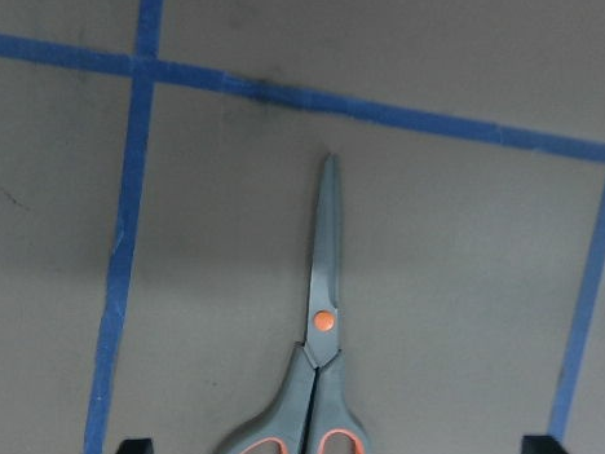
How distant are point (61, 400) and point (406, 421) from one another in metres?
0.173

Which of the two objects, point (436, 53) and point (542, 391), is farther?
point (542, 391)

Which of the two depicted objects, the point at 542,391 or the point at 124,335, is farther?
the point at 542,391

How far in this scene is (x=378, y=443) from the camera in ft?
1.013

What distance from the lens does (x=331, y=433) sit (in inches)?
11.70

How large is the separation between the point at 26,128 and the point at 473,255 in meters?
0.222

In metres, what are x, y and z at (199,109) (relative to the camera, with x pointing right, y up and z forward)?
(-0.048, 0.055, 0.278)

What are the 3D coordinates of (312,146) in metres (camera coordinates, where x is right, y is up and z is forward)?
(0.005, 0.038, 0.286)

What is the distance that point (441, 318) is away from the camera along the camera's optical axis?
0.304m

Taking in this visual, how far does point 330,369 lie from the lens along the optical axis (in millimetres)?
296

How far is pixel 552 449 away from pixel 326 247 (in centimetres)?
16.6

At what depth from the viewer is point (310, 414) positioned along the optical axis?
0.982 feet

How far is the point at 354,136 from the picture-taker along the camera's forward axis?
0.287m

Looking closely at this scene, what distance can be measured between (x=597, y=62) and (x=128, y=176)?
9.15 inches

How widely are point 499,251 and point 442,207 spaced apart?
1.47 inches

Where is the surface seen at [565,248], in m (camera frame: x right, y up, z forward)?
(0.133, -0.011, 0.305)

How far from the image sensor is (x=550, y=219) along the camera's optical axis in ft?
0.992

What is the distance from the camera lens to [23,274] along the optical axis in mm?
279

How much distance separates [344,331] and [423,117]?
4.41 inches

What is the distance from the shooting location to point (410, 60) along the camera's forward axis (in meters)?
0.285

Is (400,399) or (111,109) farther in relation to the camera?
(400,399)
